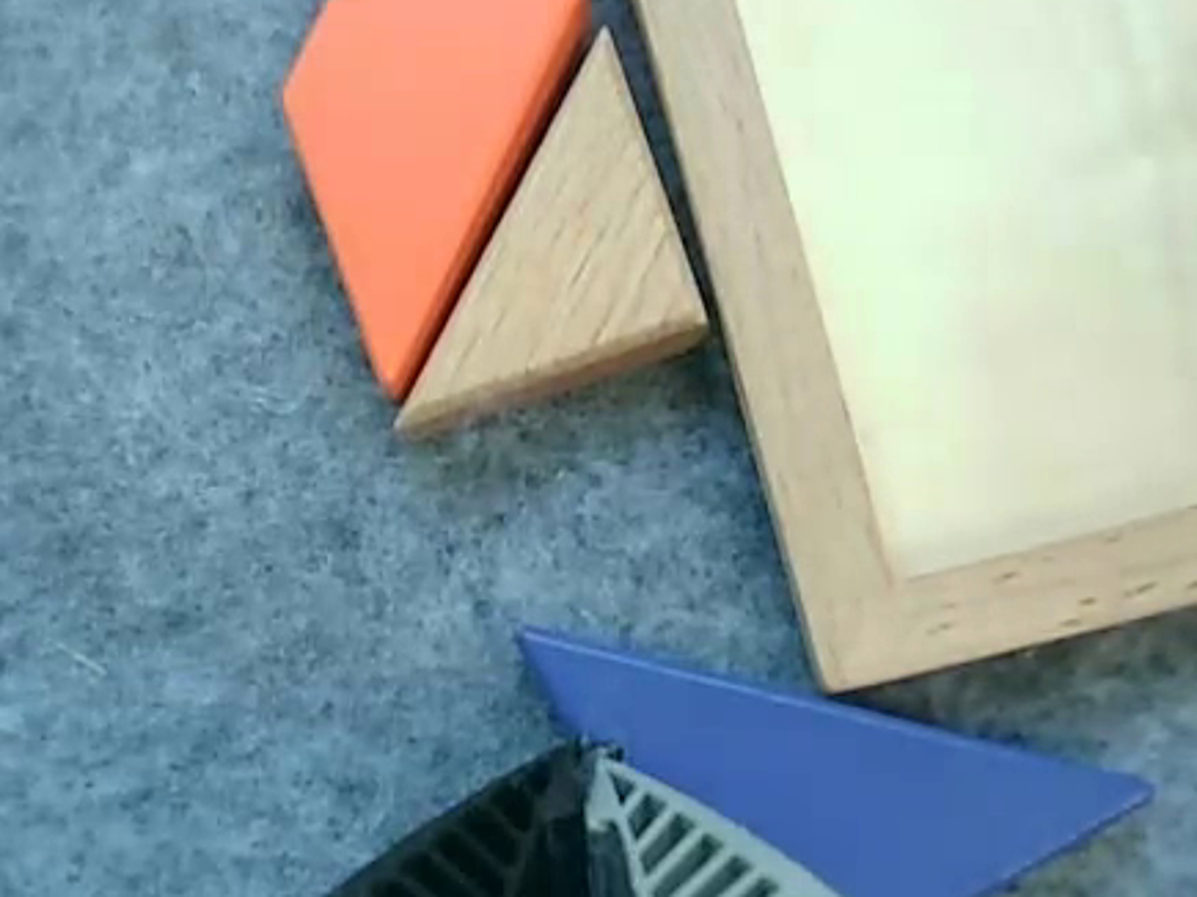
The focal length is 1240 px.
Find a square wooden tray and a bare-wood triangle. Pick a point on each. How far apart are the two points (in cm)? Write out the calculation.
Square wooden tray: pixel (791, 350), depth ≈ 12.6 cm
Bare-wood triangle: pixel (568, 265), depth ≈ 12.8 cm
Offset in the image plane ≈ 2.4 cm
Depth offset = 12.8 - 12.6 = 0.2 cm
Total distance = √(offset in the image plane² + depth offset²) = √(2.4² + 0.2²) = 2.4 cm
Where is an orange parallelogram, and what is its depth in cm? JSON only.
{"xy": [441, 127], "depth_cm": 12.9}
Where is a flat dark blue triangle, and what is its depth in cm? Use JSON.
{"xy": [857, 791], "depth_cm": 12.1}
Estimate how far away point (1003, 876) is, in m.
0.119
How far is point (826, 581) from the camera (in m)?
0.123
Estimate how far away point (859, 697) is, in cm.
13.1
